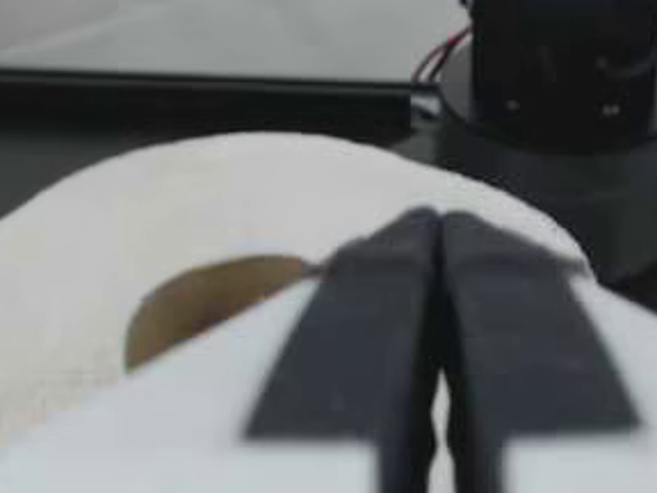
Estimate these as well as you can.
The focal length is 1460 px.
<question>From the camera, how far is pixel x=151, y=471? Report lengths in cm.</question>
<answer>7.0 cm</answer>
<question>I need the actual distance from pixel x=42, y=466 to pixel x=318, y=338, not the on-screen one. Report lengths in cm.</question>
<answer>1.9 cm</answer>
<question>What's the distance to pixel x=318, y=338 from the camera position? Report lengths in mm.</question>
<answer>84 mm</answer>
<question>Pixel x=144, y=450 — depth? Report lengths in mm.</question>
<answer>72 mm</answer>
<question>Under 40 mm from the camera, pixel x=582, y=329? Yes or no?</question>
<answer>no</answer>
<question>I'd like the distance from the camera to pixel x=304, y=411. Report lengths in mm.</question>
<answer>75 mm</answer>
